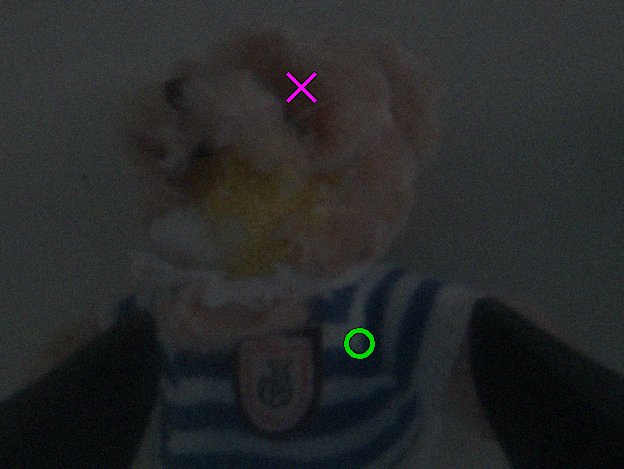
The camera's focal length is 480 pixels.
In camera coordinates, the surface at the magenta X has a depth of 168 mm.
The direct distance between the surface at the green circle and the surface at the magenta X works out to 93 mm.
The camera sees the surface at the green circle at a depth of 172 mm.
